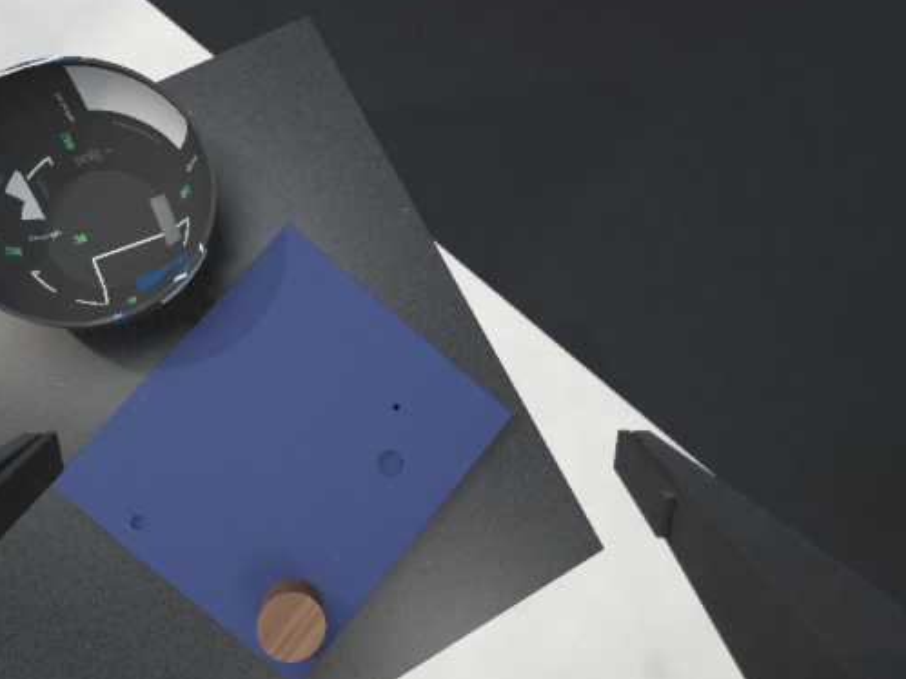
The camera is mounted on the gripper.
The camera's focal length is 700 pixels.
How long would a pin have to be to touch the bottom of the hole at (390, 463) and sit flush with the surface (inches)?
0.2in.
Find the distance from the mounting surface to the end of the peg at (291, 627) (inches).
1.7in.
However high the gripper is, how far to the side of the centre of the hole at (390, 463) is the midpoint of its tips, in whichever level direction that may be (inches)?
1.8in.
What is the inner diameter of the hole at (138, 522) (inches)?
0.3in.
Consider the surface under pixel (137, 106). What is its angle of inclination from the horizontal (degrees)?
69 degrees.
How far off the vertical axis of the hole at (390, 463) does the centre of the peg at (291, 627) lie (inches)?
3.8in.
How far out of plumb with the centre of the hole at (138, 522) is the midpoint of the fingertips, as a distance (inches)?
4.0in.
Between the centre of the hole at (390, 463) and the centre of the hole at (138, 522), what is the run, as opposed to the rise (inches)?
5.6in.
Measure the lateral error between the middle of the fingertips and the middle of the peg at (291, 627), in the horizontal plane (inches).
3.4in.
